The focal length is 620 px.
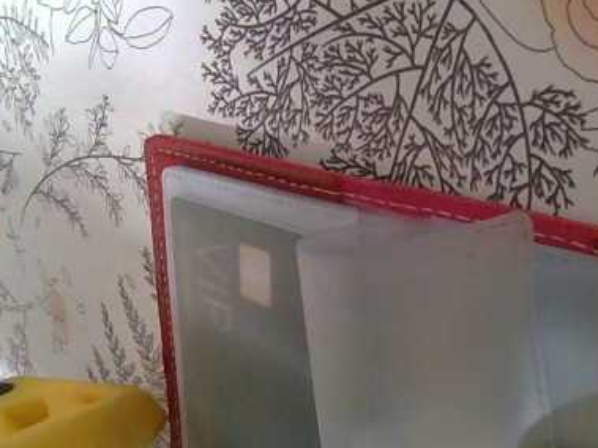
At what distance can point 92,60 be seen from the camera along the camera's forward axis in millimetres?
164

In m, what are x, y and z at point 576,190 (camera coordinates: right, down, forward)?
(0.037, -0.005, 0.080)

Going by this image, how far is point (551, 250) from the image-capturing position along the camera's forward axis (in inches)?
3.22

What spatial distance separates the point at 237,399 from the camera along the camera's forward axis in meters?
0.131

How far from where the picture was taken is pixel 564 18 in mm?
77

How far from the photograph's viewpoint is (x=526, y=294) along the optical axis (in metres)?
0.083

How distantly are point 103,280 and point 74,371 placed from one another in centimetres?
5.3

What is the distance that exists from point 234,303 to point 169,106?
0.049m

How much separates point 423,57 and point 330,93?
0.020m

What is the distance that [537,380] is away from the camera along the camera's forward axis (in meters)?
0.086

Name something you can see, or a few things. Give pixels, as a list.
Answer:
- clear sleeve (420, 406)

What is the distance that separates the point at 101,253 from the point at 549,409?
13.8cm

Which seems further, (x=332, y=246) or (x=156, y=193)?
(x=156, y=193)

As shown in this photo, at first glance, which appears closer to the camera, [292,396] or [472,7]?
[472,7]

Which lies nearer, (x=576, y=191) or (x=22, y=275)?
(x=576, y=191)

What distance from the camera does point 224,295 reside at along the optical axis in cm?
12.7

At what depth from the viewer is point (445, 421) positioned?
3.35 inches

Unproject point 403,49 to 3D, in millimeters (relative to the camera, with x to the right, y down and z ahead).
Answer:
(16, -27, 95)
